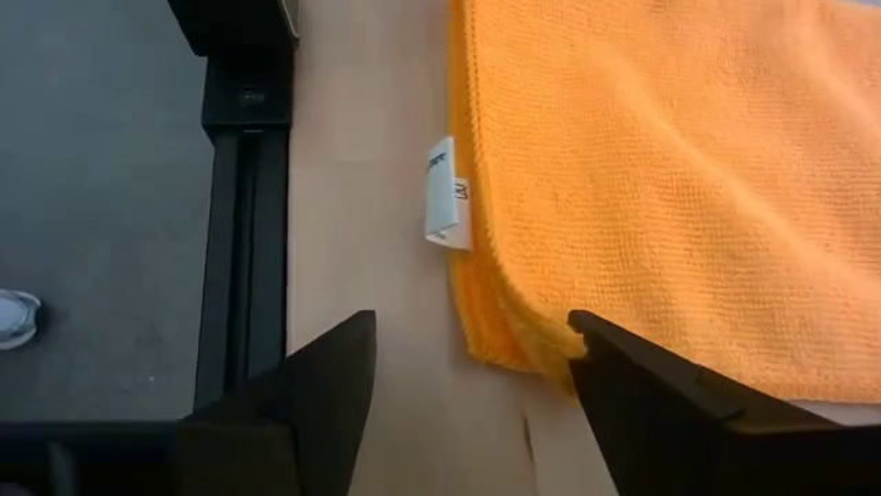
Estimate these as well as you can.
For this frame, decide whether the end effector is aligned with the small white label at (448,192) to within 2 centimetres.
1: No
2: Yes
1

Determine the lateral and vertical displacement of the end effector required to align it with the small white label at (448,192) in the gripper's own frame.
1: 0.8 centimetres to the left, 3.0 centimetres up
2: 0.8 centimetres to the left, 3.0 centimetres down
1

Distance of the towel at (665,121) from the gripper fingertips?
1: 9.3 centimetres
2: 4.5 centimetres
1

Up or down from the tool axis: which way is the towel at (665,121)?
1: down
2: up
2

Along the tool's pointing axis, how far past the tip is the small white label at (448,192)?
1.4 centimetres.

